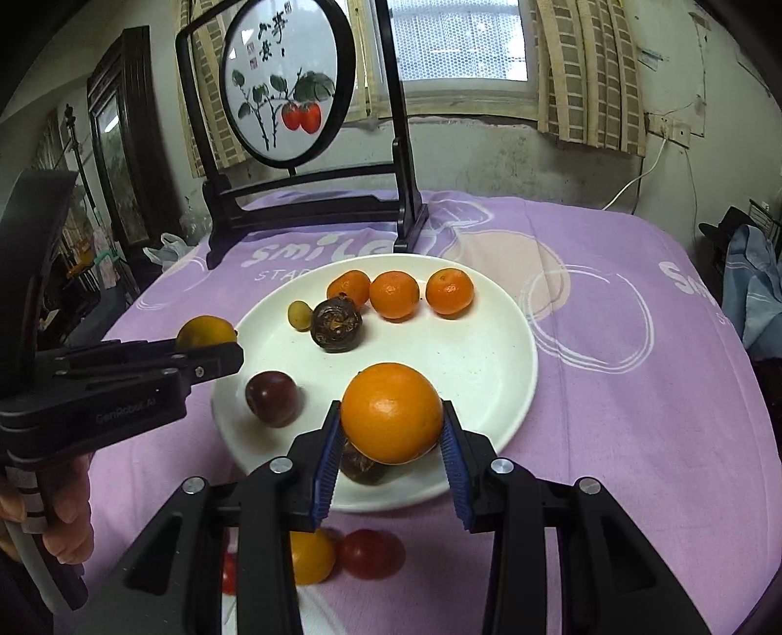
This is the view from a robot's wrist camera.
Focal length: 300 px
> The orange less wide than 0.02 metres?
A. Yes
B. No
B.
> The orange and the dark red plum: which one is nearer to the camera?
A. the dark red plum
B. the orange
B.
